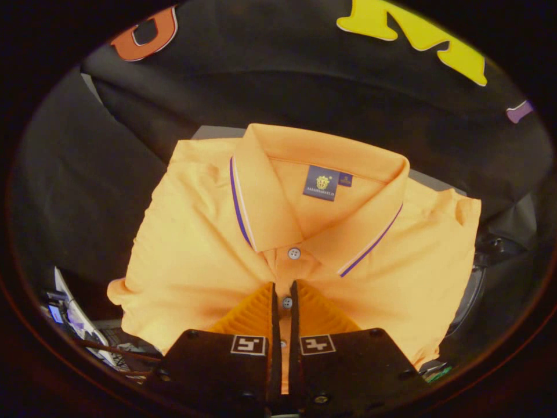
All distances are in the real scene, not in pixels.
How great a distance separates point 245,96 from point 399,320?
617mm

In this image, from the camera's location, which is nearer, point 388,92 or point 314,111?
point 388,92

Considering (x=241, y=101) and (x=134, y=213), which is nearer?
(x=241, y=101)

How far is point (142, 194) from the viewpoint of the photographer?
730mm

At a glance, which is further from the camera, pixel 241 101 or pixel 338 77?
pixel 241 101

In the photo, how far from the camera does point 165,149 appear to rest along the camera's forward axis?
797mm

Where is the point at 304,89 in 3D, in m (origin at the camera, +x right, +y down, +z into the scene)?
(0.062, -0.350, 0.376)

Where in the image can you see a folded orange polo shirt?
(201,249)

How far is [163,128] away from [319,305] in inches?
34.42

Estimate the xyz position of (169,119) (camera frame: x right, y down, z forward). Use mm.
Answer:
(-436, -403, 561)

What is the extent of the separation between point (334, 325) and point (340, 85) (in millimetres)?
503

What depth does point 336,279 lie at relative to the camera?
12.7 centimetres

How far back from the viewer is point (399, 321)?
0.328 feet

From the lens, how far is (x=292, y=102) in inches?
17.14

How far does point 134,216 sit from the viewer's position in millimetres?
704

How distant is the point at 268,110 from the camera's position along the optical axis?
484mm

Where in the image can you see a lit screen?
[56, 313]

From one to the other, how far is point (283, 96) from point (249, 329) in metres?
0.54

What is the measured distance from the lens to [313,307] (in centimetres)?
9.8
